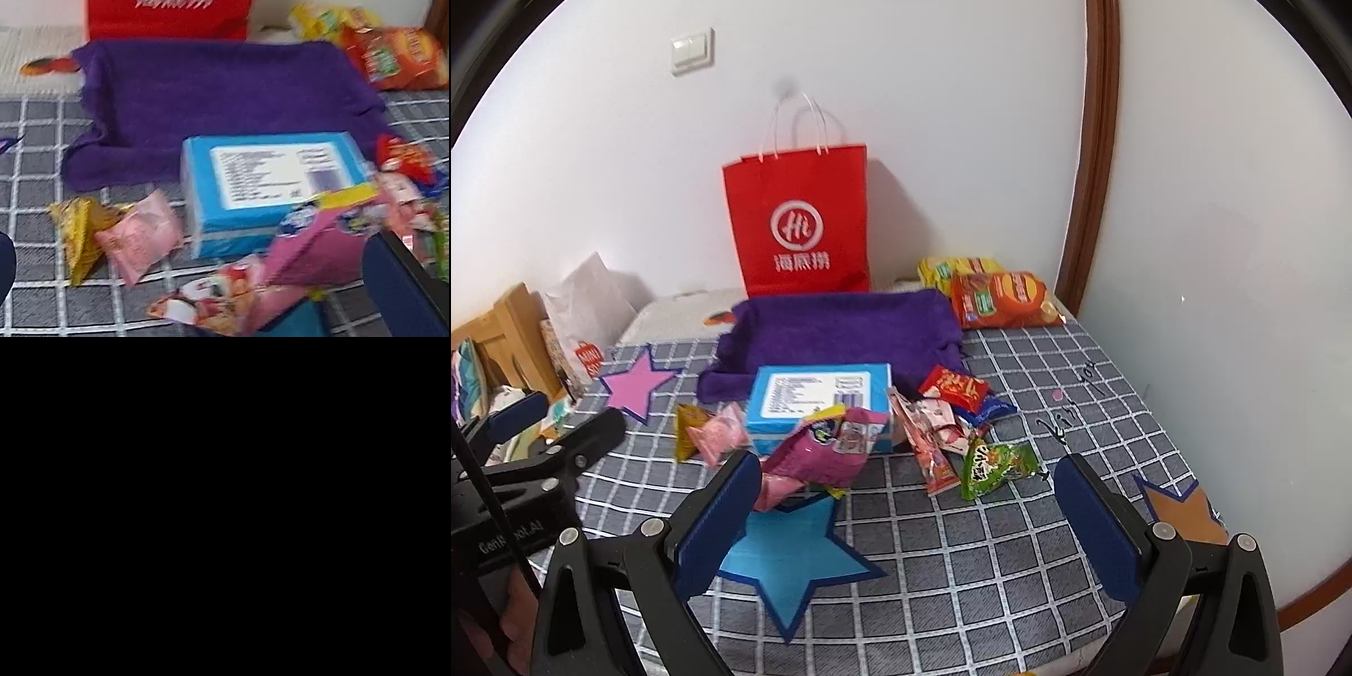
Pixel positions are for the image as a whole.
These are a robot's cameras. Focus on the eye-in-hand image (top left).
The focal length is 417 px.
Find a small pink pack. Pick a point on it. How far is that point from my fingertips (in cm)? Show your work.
Where the fingertips would meet: pixel (188, 224), depth: about 13.1 cm
Small pink pack: pixel (143, 233), depth: about 30.8 cm
Ahead = object depth - fingertip depth = 30.8 - 13.1 = 17.7 cm
Right of the fingertips: about -3.5 cm
Down from the fingertips: about 5.5 cm
Straight-line distance = sqrt(ahead^2 + right^2 + down^2) = sqrt(17.7^2 + (-3.5)^2 + 5.5^2) = 18.9 cm
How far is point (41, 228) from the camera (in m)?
0.331
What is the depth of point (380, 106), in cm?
46.2
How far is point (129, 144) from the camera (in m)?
0.417
